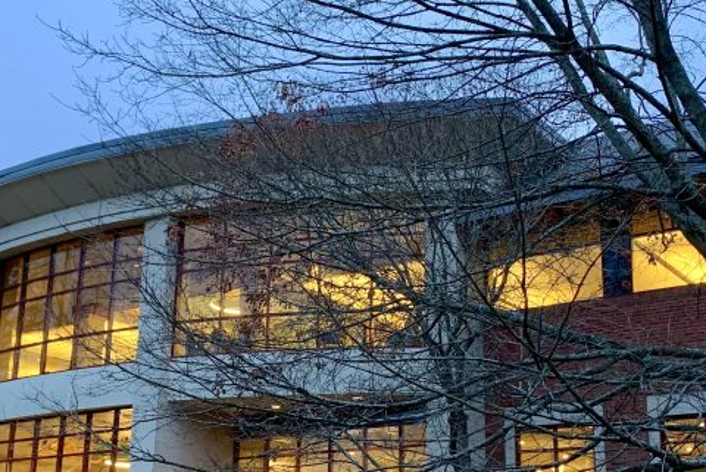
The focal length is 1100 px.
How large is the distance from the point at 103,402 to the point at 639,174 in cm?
1618

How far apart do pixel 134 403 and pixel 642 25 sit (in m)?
14.7

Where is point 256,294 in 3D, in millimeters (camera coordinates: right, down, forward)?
(-828, 505, 9425)

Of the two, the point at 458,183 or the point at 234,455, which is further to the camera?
the point at 234,455

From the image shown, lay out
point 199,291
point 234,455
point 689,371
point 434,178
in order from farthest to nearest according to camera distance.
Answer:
point 234,455
point 199,291
point 434,178
point 689,371

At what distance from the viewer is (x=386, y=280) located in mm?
7843

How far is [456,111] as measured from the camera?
25.2 feet

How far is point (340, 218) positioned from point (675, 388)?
2568 mm

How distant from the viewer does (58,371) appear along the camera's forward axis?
75.4ft

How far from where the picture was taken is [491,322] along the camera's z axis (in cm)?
742

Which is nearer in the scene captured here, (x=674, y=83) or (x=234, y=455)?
(x=674, y=83)

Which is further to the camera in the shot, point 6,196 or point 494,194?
point 6,196

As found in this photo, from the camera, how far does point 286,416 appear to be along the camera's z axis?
8.42 metres

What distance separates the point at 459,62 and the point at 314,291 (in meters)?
2.63

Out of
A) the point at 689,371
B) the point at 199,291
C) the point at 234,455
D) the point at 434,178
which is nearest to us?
the point at 689,371

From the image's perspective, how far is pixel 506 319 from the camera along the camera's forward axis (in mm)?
6706

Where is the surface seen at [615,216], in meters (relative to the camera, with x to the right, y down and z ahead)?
(2.26, -0.16, 9.67)

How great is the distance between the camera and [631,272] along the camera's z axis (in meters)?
18.5

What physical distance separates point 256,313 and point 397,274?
5.25 feet

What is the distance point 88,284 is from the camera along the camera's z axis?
75.5 feet

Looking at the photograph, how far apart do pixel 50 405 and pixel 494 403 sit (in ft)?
50.7

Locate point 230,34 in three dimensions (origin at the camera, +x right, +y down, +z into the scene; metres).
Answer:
(-0.80, -1.30, 7.12)

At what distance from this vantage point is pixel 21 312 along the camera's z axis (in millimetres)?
24152
